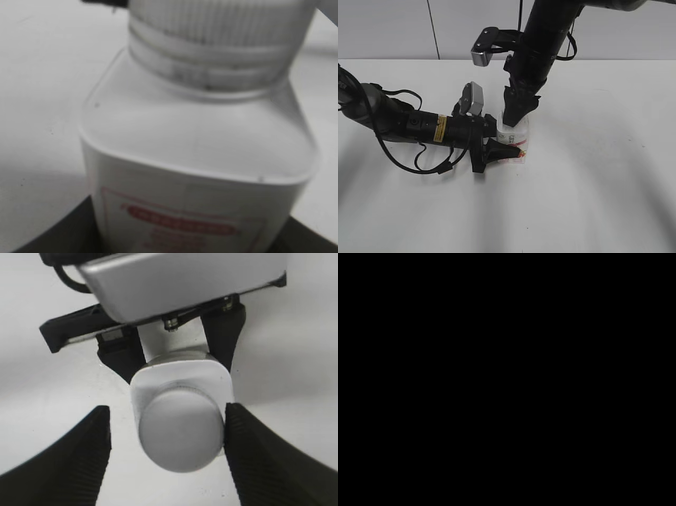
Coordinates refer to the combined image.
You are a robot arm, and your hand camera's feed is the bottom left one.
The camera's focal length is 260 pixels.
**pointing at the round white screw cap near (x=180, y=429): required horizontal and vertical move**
right: 6 mm / down: 1 mm

